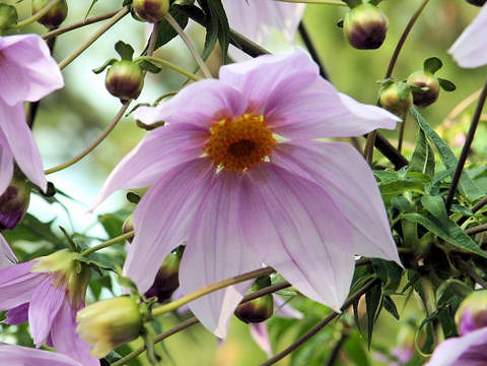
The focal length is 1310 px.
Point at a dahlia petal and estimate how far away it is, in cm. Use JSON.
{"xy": [216, 255], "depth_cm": 51.7}
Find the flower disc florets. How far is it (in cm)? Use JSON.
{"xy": [239, 142], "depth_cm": 54.3}
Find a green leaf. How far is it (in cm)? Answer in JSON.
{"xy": [448, 159], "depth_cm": 53.8}
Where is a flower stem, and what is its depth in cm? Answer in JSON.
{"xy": [210, 290], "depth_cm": 47.7}
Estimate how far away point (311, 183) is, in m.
0.521
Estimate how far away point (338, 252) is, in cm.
50.6
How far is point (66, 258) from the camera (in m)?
0.559
